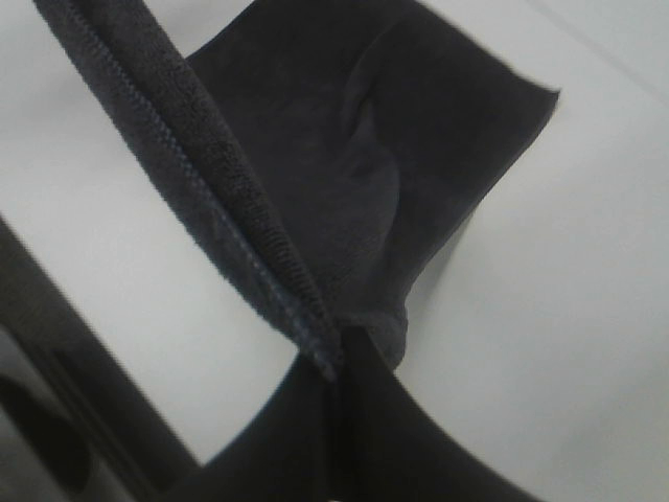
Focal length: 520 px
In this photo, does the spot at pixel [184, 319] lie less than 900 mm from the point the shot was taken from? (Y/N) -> Y
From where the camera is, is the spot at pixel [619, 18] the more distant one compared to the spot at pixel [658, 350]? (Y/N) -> Y
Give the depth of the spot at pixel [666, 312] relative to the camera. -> Approximately 440 mm.
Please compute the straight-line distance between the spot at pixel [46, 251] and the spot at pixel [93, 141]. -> Approximately 104 mm.
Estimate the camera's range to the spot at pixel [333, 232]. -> Around 431 mm.
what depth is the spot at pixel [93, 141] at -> Close to 460 mm.
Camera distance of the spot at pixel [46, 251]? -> It's roughly 421 mm from the lens.
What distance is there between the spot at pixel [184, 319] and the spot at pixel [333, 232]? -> Looks like 137 mm.
